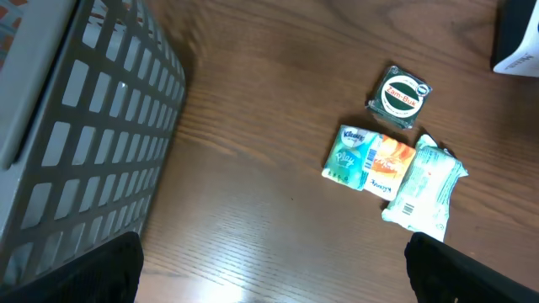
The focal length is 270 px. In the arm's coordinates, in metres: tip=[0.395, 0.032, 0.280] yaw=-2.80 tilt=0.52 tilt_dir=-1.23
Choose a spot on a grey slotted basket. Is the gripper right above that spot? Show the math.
Grey slotted basket: pixel (79, 178)
Spot straight below the gripper: (270, 189)
Offset right in the picture ~ -0.131 m
Offset up in the picture ~ 0.021 m
Picture right, in the arm's axes = (cos(yaw), sin(yaw)) = (cos(-2.80), sin(-2.80)) = (-0.942, -0.335)
Picture up, in the arm's axes = (-sin(yaw), cos(yaw)) = (0.335, -0.942)
Move = offset right * picture right + offset up * picture up = -0.131 * (-0.942, -0.335) + 0.021 * (0.335, -0.942) = (0.130, 0.024) m
Goal = tip + move = (0.395, 0.032) + (0.130, 0.024) = (0.525, 0.056) m
Distance to move = sqrt(0.130**2 + 0.024**2) = 0.132 m
Lined up (within 0.02 m)? 0.132 >= 0.02, so no
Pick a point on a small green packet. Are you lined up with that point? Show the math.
Small green packet: pixel (402, 92)
Spot straight below the gripper: (270, 189)
Offset right in the picture ~ 0.173 m
Offset up in the picture ~ 0.131 m
Picture right, in the arm's axes = (cos(yaw), sin(yaw)) = (cos(-2.80), sin(-2.80)) = (-0.942, -0.335)
Picture up, in the arm's axes = (-sin(yaw), cos(yaw)) = (0.335, -0.942)
Move = offset right * picture right + offset up * picture up = 0.173 * (-0.942, -0.335) + 0.131 * (0.335, -0.942) = (-0.119, -0.181) m
Goal = tip + move = (0.395, 0.032) + (-0.119, -0.181) = (0.276, -0.149) m
Distance to move = sqrt((-0.119)**2 + (-0.181)**2) = 0.217 m
Lined up (within 0.02 m)? 0.217 >= 0.02, so no
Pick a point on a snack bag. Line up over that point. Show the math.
Snack bag: pixel (418, 209)
Spot straight below the gripper: (270, 189)
Offset right in the picture ~ 0.188 m
Offset up in the picture ~ -0.022 m
Picture right, in the arm's axes = (cos(yaw), sin(yaw)) = (cos(-2.80), sin(-2.80)) = (-0.942, -0.335)
Picture up, in the arm's axes = (-sin(yaw), cos(yaw)) = (0.335, -0.942)
Move = offset right * picture right + offset up * picture up = 0.188 * (-0.942, -0.335) + (-0.022) * (0.335, -0.942) = (-0.184, -0.042) m
Goal = tip + move = (0.395, 0.032) + (-0.184, -0.042) = (0.211, -0.010) m
Distance to move = sqrt((-0.184)**2 + (-0.042)**2) = 0.189 m
Lined up to begin with (within 0.02 m)? 0.189 >= 0.02, so no
